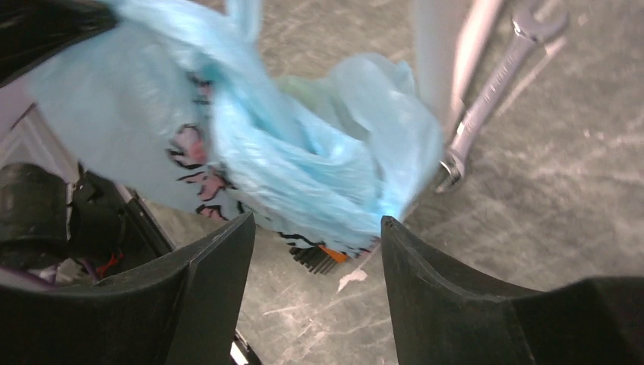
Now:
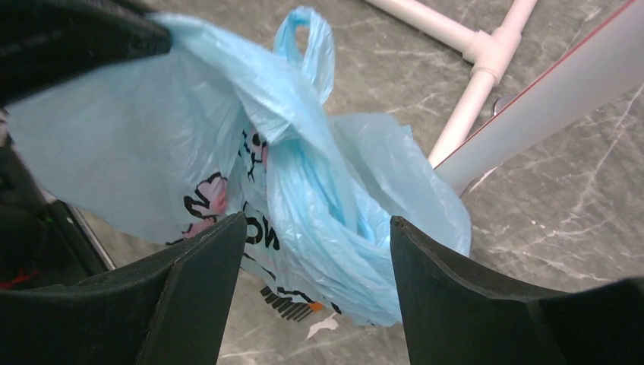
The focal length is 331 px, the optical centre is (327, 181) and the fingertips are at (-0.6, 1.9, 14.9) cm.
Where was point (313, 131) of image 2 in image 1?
[222, 52]
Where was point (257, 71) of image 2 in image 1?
[168, 12]
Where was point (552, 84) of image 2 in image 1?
out of view
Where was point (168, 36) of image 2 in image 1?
[105, 8]
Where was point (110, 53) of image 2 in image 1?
[66, 32]
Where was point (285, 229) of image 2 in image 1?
[226, 153]
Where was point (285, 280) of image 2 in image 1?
[283, 224]
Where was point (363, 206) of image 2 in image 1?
[310, 127]
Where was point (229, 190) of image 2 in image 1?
[203, 140]
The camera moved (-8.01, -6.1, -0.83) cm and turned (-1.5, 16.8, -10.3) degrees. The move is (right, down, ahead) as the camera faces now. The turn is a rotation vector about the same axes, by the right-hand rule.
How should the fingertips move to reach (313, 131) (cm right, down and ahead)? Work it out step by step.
Match in image 1: (222, 52)
Lens distortion: small
Corrected for the turn = (222, 52) rotated by (1.5, -16.8, 10.3) degrees = (131, -6)
Parallax in x = 131 - 313 = -182 px
Pixels from centre = 131 - 327 = -196 px
Depth = (focal length × move right - pixels from centre × move ahead) / parallax = (331 × (-8.01) - (-196) × (-0.83)) / (-182) = (-2651.31 - 162.68) / (-182) = -2813.99 / (-182) = 15.5 cm
Right of the camera = (x - centre x) × depth / focal length = (313 - 327) × 15.5 / 331 = -0.7 cm
Down from the camera = (y - centre y) × depth / focal length = (131 - 181) × 15.5 / 331 = -2.3 cm
Offset = (right, down, depth) - fingertips = (-0.7, -2.3, 15.5) - (-0.6, 1.9, 14.9) = (-0.1, -4.2, 0.6) cm
Between the fingers? no
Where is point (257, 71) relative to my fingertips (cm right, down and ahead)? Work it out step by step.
Match in image 1: (168, 12)
Lens distortion: small
Corrected for the turn = (168, 12) rotated by (1.5, -16.8, 10.3) degrees = (66, -77)
Parallax in x = 66 - 257 = -191 px
Pixels from centre = 66 - 327 = -261 px
Depth = (focal length × move right - pixels from centre × move ahead) / parallax = (331 × (-8.01) - (-261) × (-0.83)) / (-191) = (-2651.31 - 216.63) / (-191) = -2867.94 / (-191) = 15.0 cm
Right of the camera = (x - centre x) × depth / focal length = (257 - 327) × 15.0 / 331 = -3.2 cm
Down from the camera = (y - centre y) × depth / focal length = (71 - 181) × 15.0 / 331 = -5.0 cm
Offset = (right, down, depth) - fingertips = (-3.2, -5.0, 15.0) - (-0.6, 1.9, 14.9) = (-2.6, -6.9, 0.1) cm
Between the fingers? no
